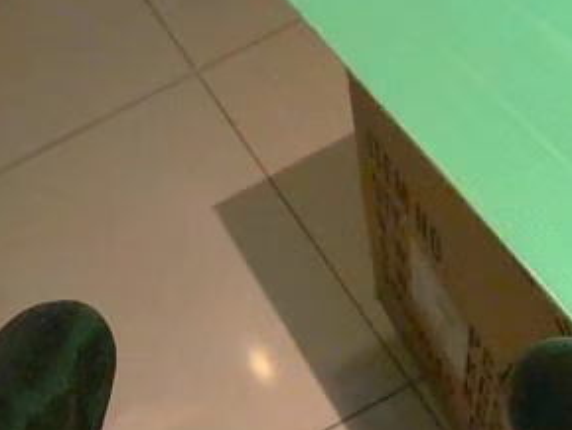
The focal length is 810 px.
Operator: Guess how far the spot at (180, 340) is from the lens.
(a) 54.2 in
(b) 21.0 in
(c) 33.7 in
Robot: (c)
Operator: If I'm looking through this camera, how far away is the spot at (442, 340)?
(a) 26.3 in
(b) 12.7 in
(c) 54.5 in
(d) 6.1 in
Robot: (a)
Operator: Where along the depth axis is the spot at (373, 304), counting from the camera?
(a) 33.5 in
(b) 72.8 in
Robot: (a)
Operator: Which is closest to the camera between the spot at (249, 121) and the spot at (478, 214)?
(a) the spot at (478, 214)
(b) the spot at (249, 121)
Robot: (a)
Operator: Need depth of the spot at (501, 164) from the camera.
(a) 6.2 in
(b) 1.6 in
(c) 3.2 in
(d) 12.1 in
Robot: (d)
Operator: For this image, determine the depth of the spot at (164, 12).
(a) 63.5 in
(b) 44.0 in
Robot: (b)
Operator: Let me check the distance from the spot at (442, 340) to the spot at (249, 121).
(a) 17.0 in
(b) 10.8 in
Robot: (a)
